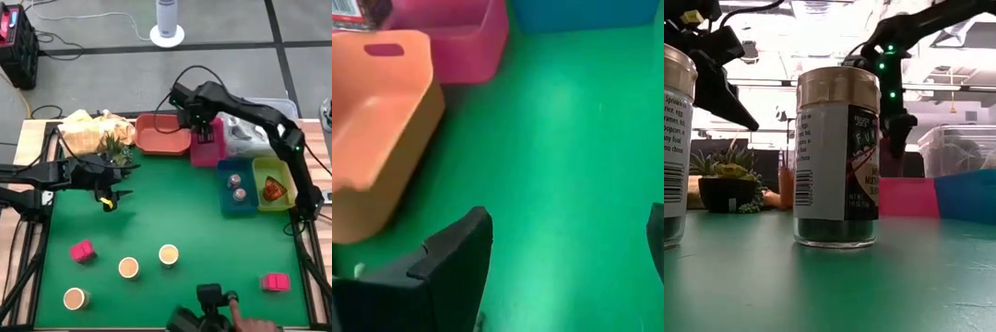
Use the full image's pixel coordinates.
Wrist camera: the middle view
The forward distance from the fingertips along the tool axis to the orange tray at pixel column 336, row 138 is 0.224 m.
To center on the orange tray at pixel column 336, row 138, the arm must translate left.
